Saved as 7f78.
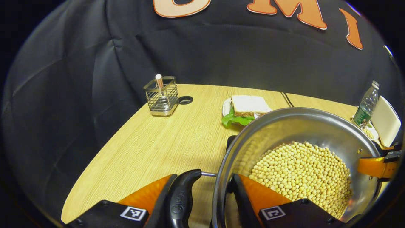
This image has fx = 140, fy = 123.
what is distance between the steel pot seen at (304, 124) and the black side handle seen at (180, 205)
approx. 21.8 cm
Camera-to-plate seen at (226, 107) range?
approx. 41.2 cm
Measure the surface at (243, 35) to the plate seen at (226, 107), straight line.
approx. 32.7 cm
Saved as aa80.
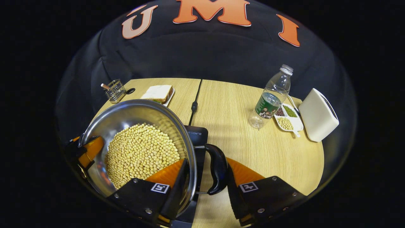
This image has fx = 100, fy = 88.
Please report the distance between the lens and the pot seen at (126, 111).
approx. 17.6 cm
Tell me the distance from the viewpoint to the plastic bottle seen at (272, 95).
approx. 18.6 cm
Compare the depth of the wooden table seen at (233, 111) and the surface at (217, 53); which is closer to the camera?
the wooden table seen at (233, 111)
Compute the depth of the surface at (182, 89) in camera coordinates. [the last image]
approx. 42.1 cm
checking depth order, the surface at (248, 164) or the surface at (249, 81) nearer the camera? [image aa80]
the surface at (248, 164)
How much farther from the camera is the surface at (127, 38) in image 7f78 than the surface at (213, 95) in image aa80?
11.1 cm
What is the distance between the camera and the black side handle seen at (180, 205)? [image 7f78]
approx. 8.0 cm
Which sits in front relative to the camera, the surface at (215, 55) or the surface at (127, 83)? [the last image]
the surface at (215, 55)
